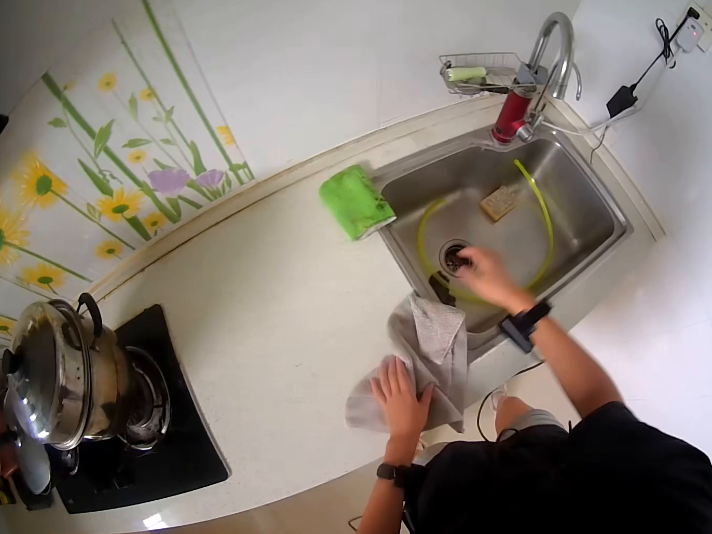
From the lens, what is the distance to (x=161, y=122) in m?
0.394

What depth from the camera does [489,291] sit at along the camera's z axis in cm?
44.3

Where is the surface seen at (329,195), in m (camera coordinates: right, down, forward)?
(-0.055, -0.148, 0.655)

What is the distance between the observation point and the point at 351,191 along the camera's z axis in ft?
2.123

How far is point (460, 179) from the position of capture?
84.7cm

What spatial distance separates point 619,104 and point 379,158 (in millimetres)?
626

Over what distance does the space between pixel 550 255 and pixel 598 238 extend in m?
0.168

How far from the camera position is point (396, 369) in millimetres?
522

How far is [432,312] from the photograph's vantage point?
0.557m

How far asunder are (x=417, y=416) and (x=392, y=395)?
0.056 metres

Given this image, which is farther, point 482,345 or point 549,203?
point 549,203

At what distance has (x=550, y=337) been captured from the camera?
36.1 centimetres

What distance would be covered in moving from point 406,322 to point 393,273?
10.1 cm

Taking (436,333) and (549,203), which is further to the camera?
(549,203)

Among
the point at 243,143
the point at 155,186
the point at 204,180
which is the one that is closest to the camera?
the point at 155,186

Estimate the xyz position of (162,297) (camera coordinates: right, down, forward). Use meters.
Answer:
(-0.433, 0.068, 0.617)

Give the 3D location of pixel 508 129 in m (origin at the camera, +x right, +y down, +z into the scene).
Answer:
(0.346, -0.317, 0.627)

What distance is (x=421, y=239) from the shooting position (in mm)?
846

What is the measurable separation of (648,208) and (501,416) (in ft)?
2.305

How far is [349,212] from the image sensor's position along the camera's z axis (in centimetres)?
63.3

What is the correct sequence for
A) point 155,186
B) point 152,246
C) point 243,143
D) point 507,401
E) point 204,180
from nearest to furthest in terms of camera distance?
point 155,186, point 204,180, point 152,246, point 507,401, point 243,143

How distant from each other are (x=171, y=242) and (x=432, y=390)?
24.66 inches
